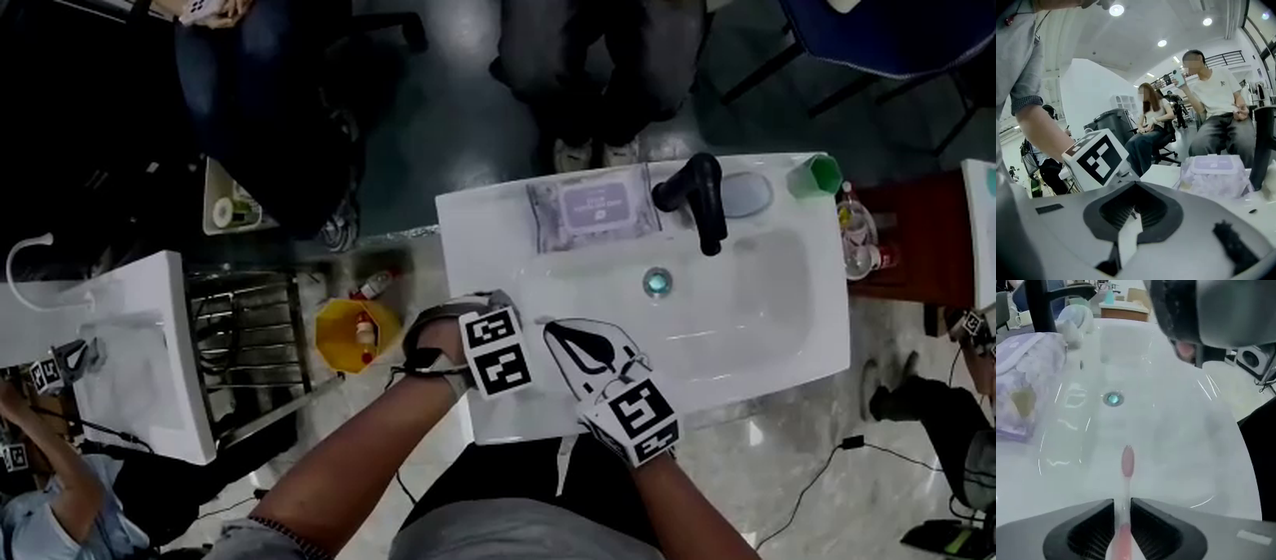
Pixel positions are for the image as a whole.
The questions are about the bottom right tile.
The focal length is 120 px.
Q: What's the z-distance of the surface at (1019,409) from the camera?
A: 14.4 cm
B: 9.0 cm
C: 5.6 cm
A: B
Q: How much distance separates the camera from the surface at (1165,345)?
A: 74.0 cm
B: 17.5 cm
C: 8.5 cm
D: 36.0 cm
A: D
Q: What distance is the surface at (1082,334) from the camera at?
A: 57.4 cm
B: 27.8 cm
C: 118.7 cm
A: B
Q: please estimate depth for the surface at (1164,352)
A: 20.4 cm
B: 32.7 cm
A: B
